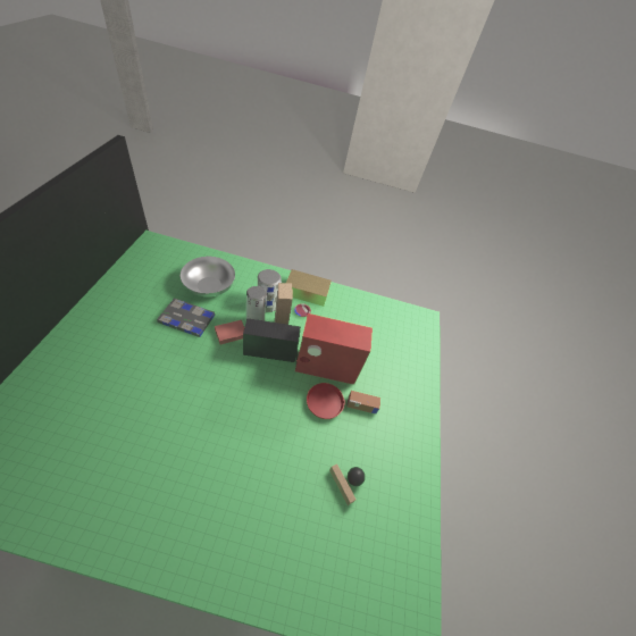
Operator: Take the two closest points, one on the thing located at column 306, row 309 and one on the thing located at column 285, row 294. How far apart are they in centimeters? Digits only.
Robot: 3.6
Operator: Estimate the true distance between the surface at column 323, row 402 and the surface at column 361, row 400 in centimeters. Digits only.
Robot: 9.7
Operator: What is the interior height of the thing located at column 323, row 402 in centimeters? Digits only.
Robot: 1.4
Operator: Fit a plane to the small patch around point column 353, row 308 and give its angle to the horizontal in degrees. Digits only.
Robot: 0
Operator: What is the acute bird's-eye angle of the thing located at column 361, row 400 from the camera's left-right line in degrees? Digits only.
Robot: 11
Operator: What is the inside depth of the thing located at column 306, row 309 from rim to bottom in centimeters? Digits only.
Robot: 0.6
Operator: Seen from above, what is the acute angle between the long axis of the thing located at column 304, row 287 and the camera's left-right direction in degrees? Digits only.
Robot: 13
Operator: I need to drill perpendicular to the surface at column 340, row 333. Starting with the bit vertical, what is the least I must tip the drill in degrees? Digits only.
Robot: 0
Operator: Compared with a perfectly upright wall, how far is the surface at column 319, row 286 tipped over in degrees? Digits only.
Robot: 90
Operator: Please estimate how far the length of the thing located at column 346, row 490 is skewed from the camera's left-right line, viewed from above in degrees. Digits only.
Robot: 62
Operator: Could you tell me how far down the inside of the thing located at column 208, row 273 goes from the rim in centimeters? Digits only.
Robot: 4.8
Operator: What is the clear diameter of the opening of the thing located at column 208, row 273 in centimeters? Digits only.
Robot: 15.4
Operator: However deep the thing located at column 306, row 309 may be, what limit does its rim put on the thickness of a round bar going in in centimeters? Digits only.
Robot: 4.1
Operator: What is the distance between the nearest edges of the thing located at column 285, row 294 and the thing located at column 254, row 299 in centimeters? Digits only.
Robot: 2.8
